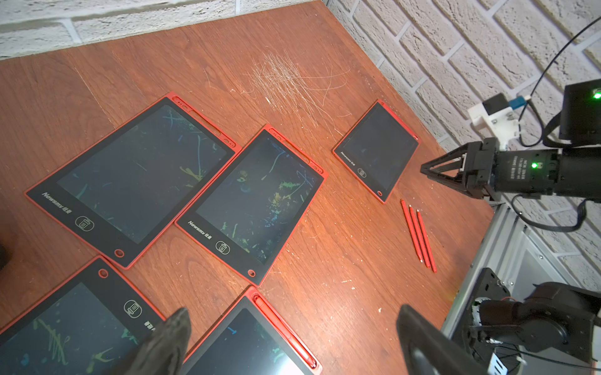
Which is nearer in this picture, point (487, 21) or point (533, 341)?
point (533, 341)

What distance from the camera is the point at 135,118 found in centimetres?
31.4

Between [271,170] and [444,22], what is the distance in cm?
47.9

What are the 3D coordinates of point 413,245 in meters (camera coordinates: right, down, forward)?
(0.225, 0.095, 0.404)

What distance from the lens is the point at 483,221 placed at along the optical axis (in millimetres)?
497

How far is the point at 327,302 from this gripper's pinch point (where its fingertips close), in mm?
249

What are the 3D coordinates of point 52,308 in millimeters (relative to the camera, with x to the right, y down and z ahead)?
(-258, 115, 221)

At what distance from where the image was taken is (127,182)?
0.927 ft

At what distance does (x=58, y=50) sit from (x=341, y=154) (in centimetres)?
47.1

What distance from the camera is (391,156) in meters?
0.463

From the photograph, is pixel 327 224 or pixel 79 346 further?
pixel 327 224

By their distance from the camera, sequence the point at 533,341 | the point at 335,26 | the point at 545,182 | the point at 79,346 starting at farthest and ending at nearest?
1. the point at 335,26
2. the point at 533,341
3. the point at 545,182
4. the point at 79,346

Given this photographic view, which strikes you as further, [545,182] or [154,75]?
[154,75]

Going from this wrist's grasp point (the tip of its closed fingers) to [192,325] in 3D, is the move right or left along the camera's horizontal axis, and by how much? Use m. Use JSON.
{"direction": "left", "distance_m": 0.126}

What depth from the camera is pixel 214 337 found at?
258mm

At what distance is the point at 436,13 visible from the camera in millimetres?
449

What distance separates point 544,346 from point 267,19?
73.5cm

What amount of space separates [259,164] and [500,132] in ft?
1.216

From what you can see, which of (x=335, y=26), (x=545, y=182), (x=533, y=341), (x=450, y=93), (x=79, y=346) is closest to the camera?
(x=79, y=346)

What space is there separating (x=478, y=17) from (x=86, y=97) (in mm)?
692

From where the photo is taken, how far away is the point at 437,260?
412 mm

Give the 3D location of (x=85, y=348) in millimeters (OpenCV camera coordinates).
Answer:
(-221, 153, 220)

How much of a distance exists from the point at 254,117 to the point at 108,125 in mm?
212

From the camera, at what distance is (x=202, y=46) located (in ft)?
1.313

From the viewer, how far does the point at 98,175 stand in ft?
0.901

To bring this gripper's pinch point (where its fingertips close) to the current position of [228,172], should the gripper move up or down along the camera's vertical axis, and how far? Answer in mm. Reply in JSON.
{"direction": "up", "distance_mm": 79}

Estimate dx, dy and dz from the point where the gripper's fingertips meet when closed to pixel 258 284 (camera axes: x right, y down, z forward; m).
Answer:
(-0.052, 0.069, 0.197)
